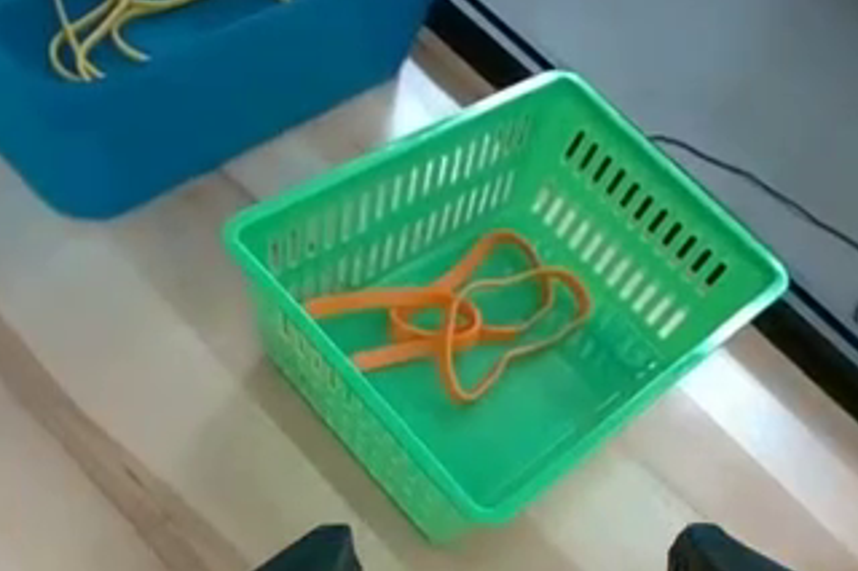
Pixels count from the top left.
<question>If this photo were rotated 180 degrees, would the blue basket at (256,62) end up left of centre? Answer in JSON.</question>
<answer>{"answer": "no"}</answer>
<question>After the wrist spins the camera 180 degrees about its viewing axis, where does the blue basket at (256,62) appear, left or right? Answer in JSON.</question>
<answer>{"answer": "right"}</answer>
